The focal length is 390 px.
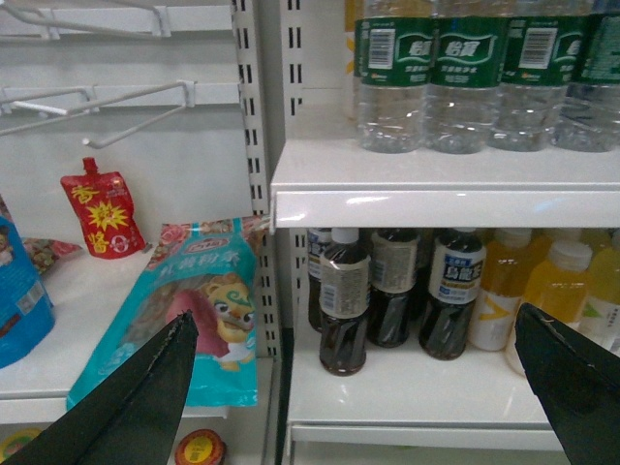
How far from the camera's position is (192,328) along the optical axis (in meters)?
0.098

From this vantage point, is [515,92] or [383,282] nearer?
[515,92]

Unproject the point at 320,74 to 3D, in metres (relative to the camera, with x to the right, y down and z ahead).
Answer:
(0.002, -0.258, 0.597)

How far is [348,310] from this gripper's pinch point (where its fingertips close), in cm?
37.1

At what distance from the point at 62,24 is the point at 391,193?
0.516m

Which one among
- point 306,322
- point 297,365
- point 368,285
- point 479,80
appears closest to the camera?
point 479,80

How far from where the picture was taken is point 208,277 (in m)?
0.537

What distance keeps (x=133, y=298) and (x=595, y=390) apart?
0.572m

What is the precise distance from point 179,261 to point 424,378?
39.5 cm

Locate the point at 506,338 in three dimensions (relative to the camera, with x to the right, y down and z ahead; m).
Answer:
(0.258, 0.134, 0.533)

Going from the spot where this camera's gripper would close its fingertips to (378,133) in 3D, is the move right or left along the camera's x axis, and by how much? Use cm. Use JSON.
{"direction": "right", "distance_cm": 4.9}

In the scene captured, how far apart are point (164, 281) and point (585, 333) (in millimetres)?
582

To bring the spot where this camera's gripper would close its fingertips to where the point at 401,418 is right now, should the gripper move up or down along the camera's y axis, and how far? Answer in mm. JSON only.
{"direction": "down", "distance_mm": 192}

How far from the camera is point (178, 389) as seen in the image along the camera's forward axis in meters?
0.088

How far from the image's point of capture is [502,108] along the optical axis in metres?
0.377

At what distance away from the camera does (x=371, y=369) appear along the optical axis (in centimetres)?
53.1

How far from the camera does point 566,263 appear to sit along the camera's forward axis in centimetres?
43.6

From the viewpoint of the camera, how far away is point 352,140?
16.90 inches

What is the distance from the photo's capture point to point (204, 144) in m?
0.649

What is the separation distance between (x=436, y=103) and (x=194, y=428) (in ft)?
2.292

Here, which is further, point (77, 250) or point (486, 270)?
point (77, 250)

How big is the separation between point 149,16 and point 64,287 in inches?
16.69

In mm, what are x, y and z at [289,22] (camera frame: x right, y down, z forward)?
(-43, -318, 562)

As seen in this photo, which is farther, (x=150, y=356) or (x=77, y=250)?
(x=77, y=250)

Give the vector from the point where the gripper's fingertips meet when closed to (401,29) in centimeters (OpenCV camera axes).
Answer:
(6.1, -20.1, 22.4)

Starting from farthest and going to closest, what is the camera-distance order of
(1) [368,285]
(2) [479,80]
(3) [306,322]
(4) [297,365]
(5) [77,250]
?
1. (5) [77,250]
2. (3) [306,322]
3. (4) [297,365]
4. (1) [368,285]
5. (2) [479,80]

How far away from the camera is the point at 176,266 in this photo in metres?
0.583
